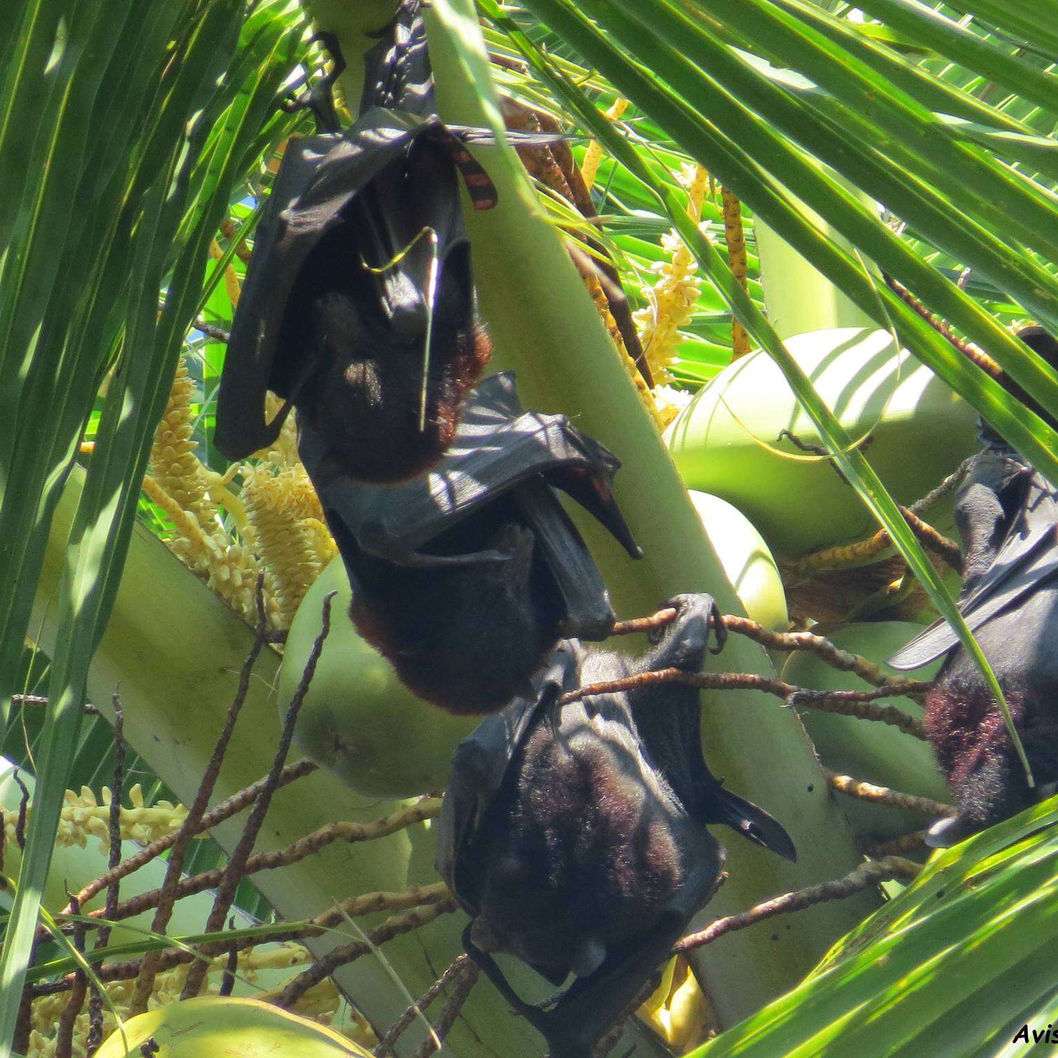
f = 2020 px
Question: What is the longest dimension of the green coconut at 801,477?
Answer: about 0.24m

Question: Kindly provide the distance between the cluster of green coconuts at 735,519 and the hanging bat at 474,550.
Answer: about 0.45m

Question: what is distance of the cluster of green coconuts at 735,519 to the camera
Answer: about 1.62m

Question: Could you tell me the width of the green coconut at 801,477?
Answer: about 0.17m

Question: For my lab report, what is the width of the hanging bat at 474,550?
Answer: about 0.18m

